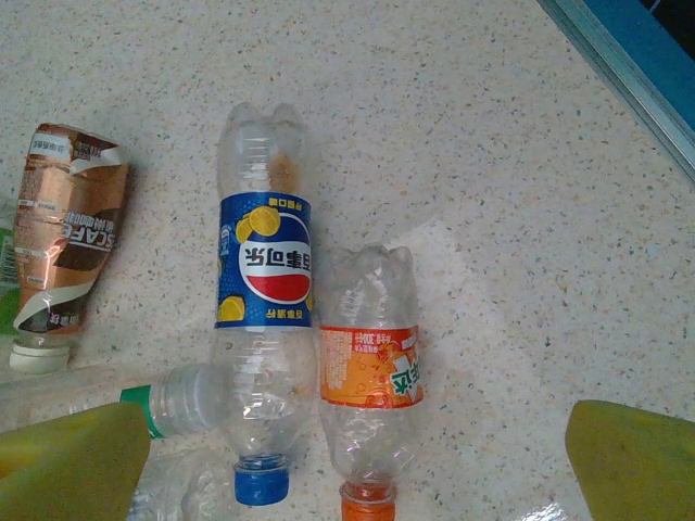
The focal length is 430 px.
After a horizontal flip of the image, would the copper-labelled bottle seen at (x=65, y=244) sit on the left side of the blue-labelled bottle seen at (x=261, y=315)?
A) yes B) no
B
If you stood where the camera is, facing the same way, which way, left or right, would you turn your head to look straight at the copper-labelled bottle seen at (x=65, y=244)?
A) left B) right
A
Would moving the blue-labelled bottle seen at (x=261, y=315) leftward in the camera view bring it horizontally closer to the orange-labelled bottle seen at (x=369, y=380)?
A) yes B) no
B
